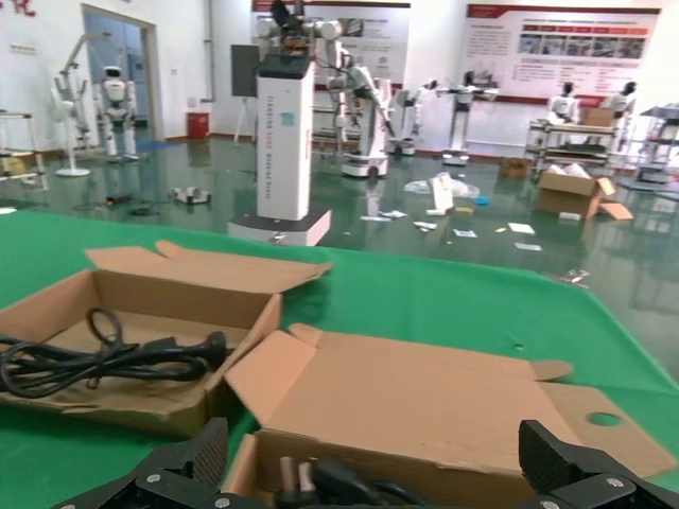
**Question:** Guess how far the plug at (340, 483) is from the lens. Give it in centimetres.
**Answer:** 25.0 centimetres

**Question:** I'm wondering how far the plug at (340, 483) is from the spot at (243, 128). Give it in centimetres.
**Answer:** 770.8 centimetres

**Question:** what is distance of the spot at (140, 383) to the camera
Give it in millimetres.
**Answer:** 399 millimetres

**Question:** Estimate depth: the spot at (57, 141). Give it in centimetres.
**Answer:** 514.3 centimetres

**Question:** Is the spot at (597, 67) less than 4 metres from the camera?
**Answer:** no

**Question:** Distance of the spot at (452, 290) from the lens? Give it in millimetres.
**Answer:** 654 millimetres

